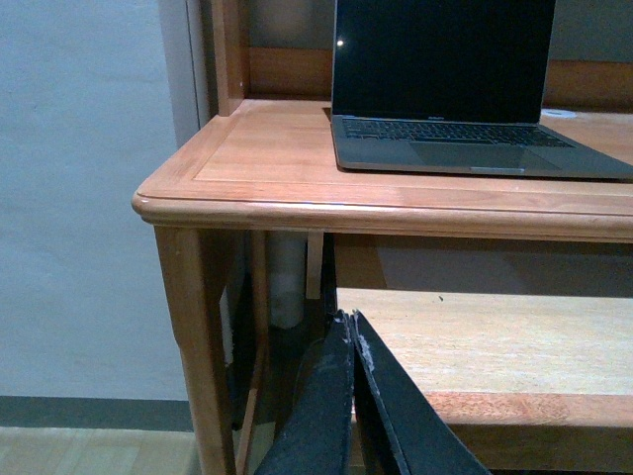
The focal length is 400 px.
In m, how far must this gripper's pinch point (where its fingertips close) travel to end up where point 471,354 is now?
0.22

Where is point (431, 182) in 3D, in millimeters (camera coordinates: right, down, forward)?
(109, -57, 372)

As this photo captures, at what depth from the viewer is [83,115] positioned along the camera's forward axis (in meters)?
0.55

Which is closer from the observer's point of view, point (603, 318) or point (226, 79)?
point (603, 318)

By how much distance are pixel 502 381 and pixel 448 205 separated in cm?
13.9

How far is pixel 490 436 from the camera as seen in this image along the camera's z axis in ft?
0.74

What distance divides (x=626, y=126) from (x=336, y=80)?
487mm

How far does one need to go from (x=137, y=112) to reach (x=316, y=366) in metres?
0.57

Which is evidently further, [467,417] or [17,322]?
[17,322]

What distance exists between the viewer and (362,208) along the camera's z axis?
1.045 ft

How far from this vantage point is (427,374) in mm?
268

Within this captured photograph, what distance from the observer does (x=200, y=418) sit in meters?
0.45

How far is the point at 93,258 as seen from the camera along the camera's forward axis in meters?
0.66

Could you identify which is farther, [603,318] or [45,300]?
[45,300]

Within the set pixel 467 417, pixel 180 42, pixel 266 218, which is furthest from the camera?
pixel 180 42

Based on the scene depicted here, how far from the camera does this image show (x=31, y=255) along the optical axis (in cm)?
65.3

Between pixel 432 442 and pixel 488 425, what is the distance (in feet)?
0.63

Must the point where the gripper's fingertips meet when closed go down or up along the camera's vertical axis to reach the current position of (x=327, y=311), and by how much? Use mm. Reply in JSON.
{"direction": "down", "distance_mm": 38}

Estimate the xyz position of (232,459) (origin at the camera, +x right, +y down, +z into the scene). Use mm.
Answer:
(-111, 290, 525)

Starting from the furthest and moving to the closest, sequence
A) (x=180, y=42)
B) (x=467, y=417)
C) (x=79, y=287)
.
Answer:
(x=79, y=287) → (x=180, y=42) → (x=467, y=417)

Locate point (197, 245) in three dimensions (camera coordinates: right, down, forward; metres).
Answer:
(-0.106, 0.002, 0.352)

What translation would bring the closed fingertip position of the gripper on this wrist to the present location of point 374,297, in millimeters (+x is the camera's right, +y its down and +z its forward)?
(42, 25, 240)

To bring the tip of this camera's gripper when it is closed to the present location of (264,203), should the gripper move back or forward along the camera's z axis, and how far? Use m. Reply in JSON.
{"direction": "forward", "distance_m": 0.219}

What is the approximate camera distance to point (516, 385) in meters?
0.26

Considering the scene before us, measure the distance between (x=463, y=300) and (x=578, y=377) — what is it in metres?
0.10

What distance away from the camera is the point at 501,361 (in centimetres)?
28.0

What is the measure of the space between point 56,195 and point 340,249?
474 mm
